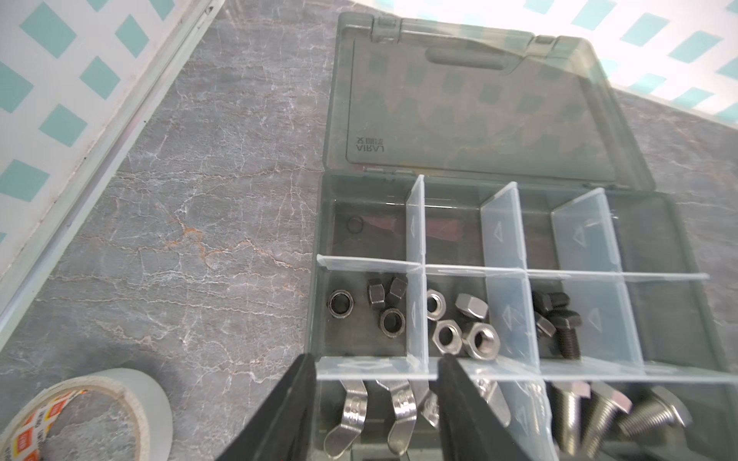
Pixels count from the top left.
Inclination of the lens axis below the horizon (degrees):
74
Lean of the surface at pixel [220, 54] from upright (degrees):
90
